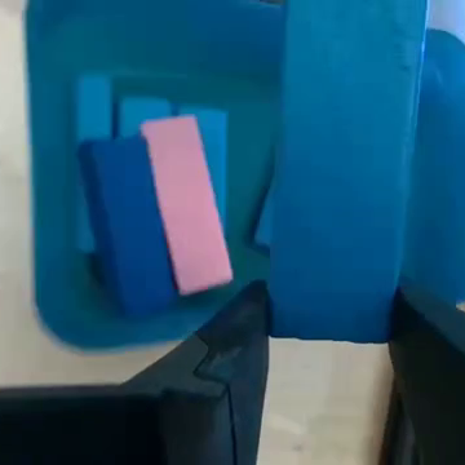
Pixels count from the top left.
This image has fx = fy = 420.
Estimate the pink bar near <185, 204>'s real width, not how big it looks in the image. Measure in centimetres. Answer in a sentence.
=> The breadth of the pink bar near <185, 204> is about 2.6 centimetres.
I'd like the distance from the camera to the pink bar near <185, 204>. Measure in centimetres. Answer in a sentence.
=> Along the camera's viewing axis, the pink bar near <185, 204> is 18.8 centimetres out.
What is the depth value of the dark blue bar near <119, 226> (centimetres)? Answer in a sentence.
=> The camera sees the dark blue bar near <119, 226> at a depth of 17.3 centimetres.
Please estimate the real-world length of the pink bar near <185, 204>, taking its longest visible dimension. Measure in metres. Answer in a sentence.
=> In real life, the pink bar near <185, 204> is about 0.077 metres long.
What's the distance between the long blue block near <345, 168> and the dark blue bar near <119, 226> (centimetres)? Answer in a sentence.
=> The straight-line distance between the long blue block near <345, 168> and the dark blue bar near <119, 226> is 11.7 centimetres.
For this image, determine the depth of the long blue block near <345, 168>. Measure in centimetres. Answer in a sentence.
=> In this image, the depth of the long blue block near <345, 168> is roughly 9.0 centimetres.
